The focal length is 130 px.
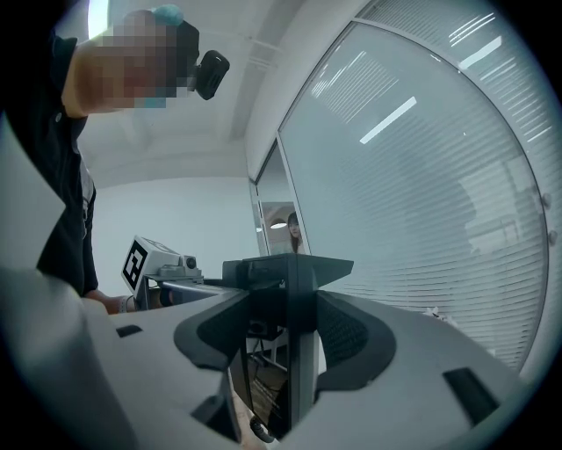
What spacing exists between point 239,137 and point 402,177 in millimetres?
2694

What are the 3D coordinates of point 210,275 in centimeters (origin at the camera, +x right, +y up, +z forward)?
(-88.7, -64.8, 145.7)

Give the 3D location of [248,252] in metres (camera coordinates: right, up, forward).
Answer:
(-0.444, -0.396, 1.716)

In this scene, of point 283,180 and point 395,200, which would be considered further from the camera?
point 283,180

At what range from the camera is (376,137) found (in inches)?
16.69

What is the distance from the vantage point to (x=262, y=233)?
1.858 meters

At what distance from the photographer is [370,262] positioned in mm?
523

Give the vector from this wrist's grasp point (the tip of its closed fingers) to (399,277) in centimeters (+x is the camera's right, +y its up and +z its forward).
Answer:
(47.2, -16.1, 29.2)

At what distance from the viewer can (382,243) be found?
46.9 cm

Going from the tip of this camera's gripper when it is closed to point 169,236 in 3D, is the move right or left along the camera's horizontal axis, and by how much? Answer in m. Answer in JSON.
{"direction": "left", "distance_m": 1.452}

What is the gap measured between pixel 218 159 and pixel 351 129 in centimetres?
209.7

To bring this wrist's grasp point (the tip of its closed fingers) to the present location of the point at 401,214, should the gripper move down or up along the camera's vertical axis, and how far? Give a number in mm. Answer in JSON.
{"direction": "up", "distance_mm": 83}

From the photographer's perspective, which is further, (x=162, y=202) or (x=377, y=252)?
(x=162, y=202)

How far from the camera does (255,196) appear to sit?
1.989 metres

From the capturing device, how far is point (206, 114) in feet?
5.240

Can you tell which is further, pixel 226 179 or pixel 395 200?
pixel 226 179

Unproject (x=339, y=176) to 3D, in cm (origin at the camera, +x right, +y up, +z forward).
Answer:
(29.6, 24.2, 63.4)

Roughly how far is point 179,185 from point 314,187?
75.51 inches

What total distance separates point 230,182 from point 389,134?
6.500 ft

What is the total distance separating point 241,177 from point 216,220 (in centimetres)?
79.4

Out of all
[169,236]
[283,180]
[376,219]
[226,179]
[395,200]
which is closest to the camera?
[395,200]

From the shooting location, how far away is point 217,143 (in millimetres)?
2035

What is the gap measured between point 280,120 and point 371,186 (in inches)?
40.34

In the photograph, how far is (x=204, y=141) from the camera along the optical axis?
1.955 meters

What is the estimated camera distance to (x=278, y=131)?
110.8 centimetres

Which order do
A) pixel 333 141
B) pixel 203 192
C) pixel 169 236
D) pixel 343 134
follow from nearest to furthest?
pixel 343 134, pixel 333 141, pixel 169 236, pixel 203 192

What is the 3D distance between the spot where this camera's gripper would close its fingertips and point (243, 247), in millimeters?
1704
